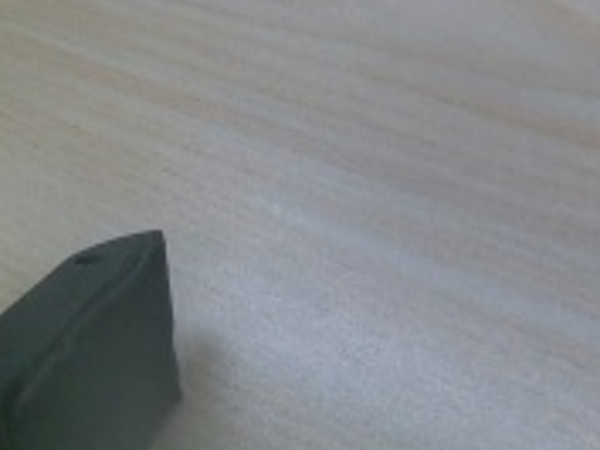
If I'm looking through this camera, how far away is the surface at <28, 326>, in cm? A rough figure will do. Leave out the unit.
8
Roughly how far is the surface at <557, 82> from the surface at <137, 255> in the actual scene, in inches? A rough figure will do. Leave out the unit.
4
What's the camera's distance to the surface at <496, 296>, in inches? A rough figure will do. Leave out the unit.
5
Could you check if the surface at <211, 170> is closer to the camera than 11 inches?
yes
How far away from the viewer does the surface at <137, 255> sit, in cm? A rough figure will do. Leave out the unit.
9
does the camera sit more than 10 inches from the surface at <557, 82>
no
